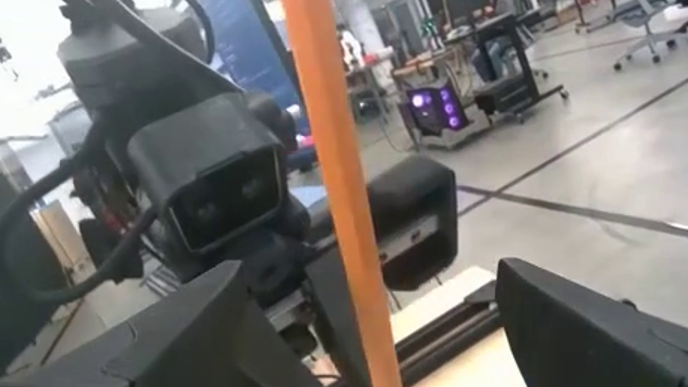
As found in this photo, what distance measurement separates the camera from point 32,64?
451.1 cm

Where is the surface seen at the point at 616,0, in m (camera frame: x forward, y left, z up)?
(5.662, -3.124, 2.212)

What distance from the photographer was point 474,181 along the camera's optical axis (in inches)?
151.64

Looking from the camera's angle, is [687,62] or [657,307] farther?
[687,62]

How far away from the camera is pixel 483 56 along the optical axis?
498.9 centimetres

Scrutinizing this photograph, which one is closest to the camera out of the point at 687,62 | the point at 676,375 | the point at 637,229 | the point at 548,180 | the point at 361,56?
the point at 676,375

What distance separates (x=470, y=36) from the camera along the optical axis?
4891mm

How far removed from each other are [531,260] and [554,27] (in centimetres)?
475.9

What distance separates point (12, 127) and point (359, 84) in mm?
3649

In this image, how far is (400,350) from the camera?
714mm

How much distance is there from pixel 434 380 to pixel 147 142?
1.903ft

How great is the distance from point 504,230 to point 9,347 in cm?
402.9

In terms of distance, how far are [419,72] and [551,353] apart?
17.852ft

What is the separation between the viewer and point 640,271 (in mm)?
2102

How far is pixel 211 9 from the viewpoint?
95.0cm

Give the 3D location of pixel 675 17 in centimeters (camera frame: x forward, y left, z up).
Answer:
(520.0, -347.0, 185.2)

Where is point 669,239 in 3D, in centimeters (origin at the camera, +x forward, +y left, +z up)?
(221.2, -144.8, -20.7)

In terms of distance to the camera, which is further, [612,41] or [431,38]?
[612,41]

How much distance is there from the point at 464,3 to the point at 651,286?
3671 millimetres

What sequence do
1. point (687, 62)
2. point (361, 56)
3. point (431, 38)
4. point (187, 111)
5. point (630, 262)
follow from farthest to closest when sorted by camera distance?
1. point (361, 56)
2. point (431, 38)
3. point (687, 62)
4. point (630, 262)
5. point (187, 111)

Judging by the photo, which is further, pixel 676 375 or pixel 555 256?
pixel 555 256

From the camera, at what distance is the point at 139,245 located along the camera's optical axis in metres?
0.208

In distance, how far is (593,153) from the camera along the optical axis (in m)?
3.432
